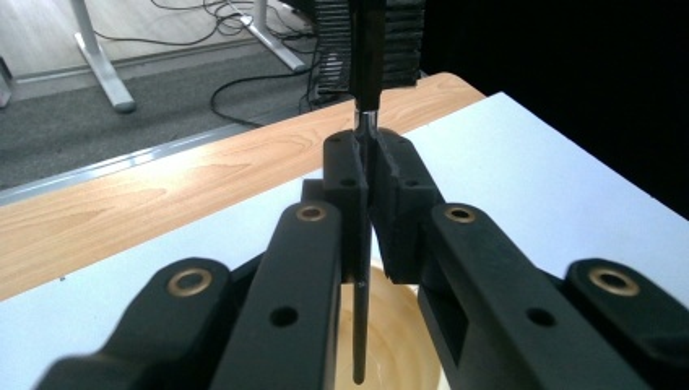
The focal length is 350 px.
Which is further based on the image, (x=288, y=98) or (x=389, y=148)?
(x=288, y=98)

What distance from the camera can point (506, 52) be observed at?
123.3cm

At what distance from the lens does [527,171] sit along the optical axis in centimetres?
44.7

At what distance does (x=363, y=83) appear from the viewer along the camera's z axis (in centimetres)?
10.0

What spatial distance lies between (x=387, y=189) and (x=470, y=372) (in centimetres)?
4.7

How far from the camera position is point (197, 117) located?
1.352 m

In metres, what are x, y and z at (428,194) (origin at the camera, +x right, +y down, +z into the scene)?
(0.021, 0.000, 0.087)

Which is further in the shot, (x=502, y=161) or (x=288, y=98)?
(x=288, y=98)

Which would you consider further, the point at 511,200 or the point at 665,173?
the point at 665,173

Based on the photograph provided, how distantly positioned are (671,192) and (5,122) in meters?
1.979

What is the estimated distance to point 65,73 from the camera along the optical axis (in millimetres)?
1340

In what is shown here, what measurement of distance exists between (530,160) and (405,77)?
1.398ft

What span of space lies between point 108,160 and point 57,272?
1.045 meters

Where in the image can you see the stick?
(363,244)

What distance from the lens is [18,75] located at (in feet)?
4.184

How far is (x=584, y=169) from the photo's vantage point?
47.9 cm

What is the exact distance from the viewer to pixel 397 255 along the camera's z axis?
93 mm

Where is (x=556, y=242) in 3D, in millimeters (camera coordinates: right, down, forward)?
(225, 51, 373)
